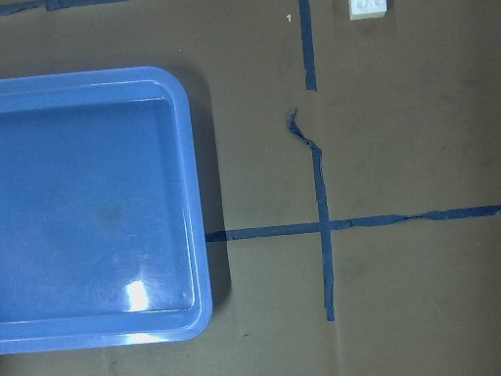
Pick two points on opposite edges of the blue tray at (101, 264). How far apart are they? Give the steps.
Physical size: about 26.6 cm
Opposite edges: (82, 73), (104, 346)
Apparent size = sqrt((104 - 82)^2 + (346 - 73)^2) = 274 px
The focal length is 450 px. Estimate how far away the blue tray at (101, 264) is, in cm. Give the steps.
Depth = focal length * physical size / apparent size = 450 * 26.6 / 274 = 43.7 cm
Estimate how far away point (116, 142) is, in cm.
45.0
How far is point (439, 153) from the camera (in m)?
0.447
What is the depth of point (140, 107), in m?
0.443
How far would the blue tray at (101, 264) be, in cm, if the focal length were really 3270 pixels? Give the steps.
Depth = focal length * physical size / apparent size = 3270 * 26.6 / 274 = 317.5 cm
